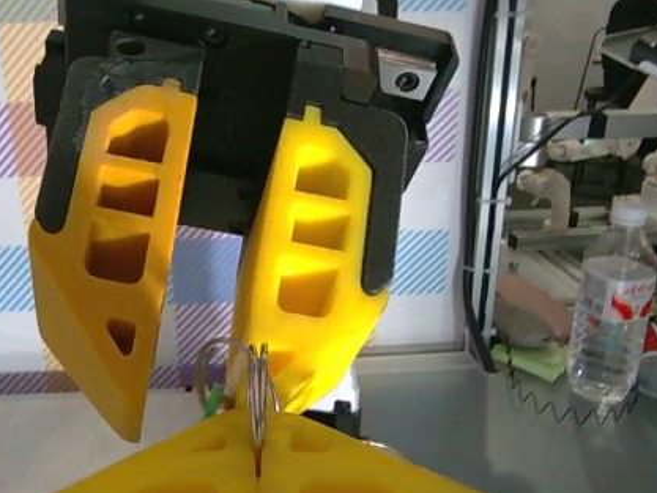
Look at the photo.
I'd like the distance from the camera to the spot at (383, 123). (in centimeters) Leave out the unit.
13.0

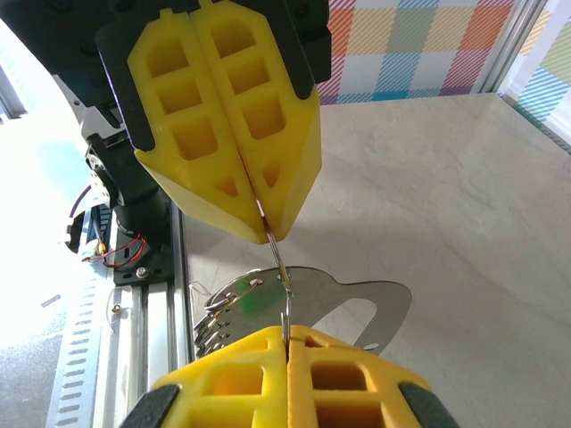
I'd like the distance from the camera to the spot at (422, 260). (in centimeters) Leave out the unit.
46.8

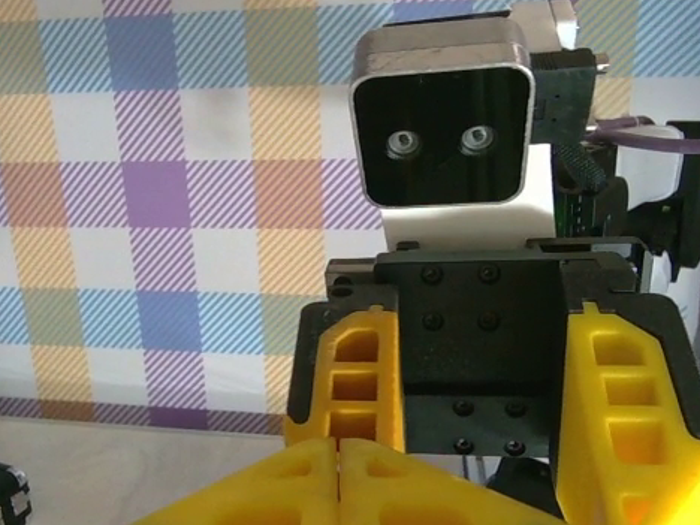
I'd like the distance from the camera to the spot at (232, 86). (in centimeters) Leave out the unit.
70.4

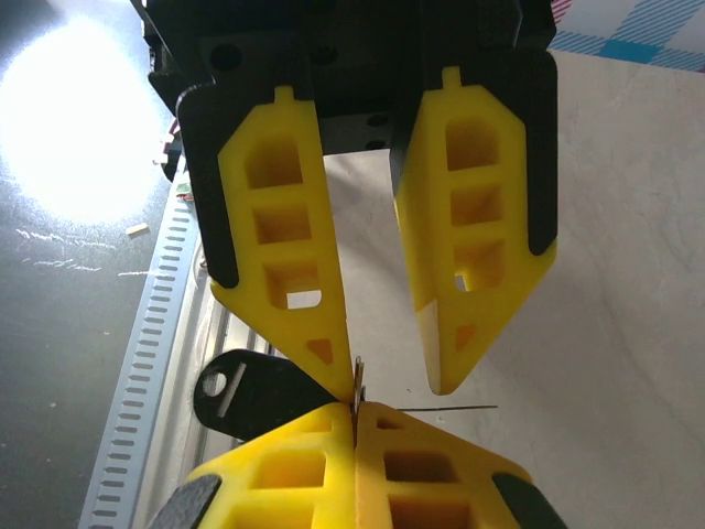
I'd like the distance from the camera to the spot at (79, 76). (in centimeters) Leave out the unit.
50.3

